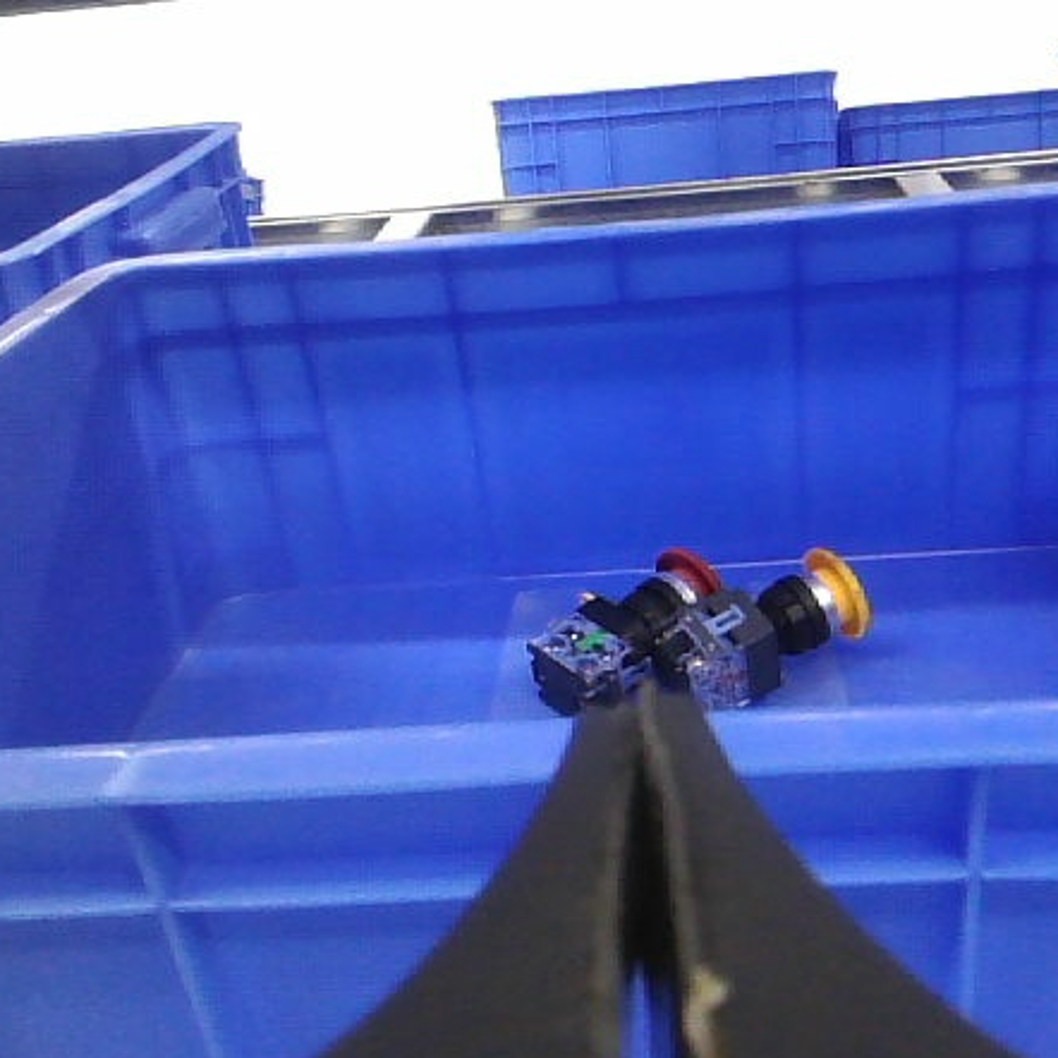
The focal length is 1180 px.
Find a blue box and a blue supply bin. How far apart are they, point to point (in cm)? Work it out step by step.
Blue box: at (1004, 123), depth ≈ 179.2 cm
Blue supply bin: at (755, 125), depth ≈ 148.0 cm
Difference across the image ≈ 42.2 cm
Depth difference = 179.2 − 148.0 = 31.2 cm
Distance = √(difference across the image² + depth difference²) = √(42.2² + 31.2²) = 52.5 cm
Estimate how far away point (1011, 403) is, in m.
0.494
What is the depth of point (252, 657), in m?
0.502
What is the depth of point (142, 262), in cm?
48.1
